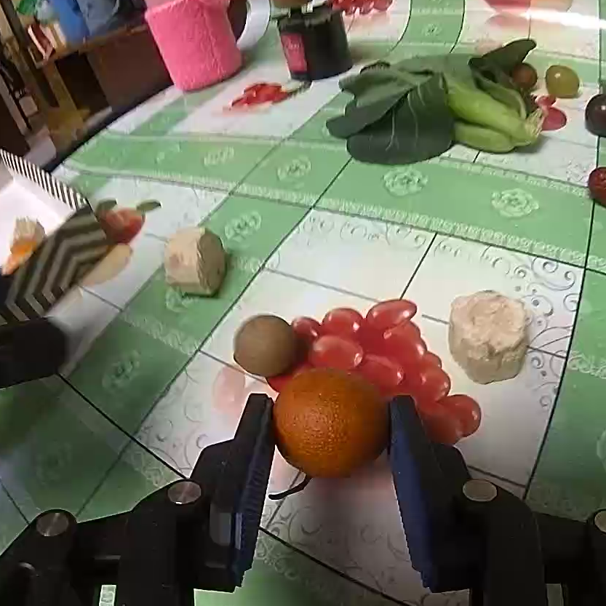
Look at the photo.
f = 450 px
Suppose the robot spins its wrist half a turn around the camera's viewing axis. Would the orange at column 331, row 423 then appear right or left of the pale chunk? right
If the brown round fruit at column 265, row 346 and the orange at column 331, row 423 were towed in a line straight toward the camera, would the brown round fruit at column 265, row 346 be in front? no
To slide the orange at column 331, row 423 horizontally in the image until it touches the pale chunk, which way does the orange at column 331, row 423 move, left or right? right
